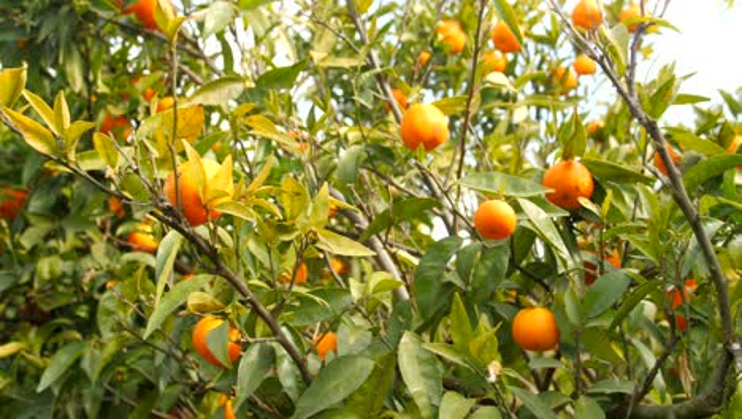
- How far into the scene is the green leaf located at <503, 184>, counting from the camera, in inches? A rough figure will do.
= 58
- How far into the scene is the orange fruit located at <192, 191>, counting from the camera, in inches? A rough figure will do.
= 50
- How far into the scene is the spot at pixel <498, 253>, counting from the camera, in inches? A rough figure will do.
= 58
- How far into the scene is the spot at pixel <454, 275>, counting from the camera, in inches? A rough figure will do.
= 59
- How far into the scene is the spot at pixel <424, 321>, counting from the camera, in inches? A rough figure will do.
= 58
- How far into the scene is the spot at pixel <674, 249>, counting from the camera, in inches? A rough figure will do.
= 56
